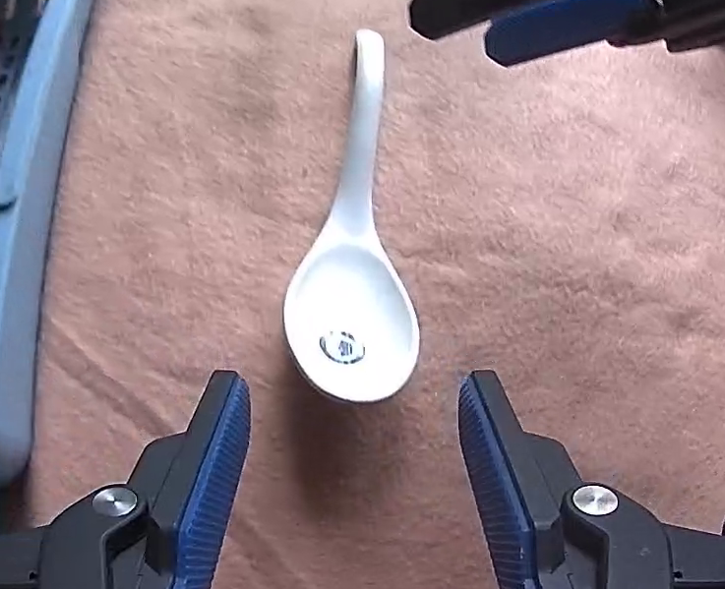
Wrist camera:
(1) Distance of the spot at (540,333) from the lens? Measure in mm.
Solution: approx. 215 millimetres
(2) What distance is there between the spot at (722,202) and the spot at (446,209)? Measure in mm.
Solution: approx. 154 millimetres
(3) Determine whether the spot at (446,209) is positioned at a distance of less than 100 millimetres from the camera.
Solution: no
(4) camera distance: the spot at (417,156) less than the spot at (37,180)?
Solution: no
